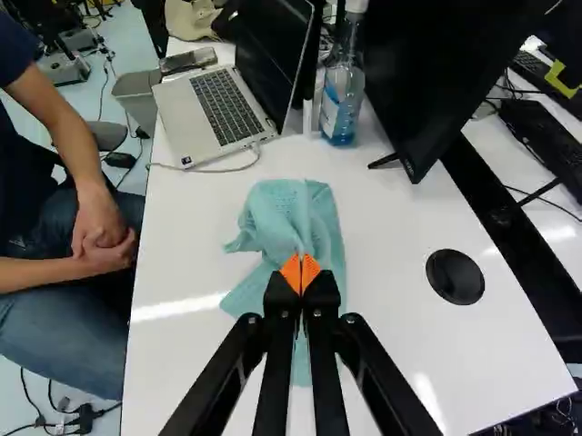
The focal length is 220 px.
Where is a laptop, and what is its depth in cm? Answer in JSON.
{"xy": [219, 104], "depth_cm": 52.1}
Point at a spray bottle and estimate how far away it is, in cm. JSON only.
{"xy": [343, 95], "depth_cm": 38.2}
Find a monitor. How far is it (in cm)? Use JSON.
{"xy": [436, 74], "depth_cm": 28.8}
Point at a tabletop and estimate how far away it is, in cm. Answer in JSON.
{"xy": [201, 355], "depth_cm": 29.8}
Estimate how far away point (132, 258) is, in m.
0.546
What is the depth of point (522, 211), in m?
0.396
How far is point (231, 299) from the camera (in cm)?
32.1
